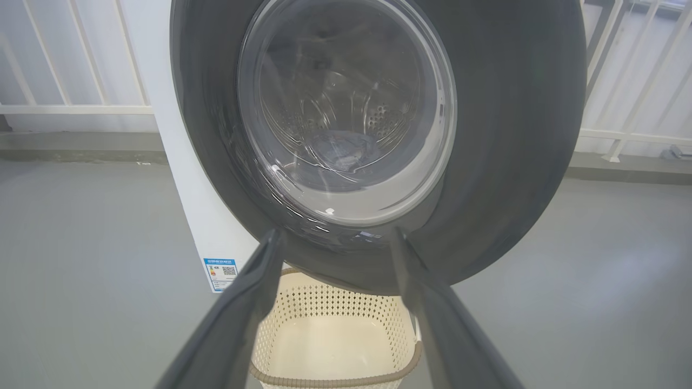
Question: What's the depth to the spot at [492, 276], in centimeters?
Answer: approx. 70.5 cm

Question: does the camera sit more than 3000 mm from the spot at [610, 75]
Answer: no

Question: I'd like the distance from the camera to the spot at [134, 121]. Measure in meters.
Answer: approx. 1.131 m

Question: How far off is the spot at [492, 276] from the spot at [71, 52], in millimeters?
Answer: approx. 1699 mm

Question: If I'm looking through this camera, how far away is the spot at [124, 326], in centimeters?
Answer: approx. 53.0 cm

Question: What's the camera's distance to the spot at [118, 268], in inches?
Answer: approx. 25.4 in

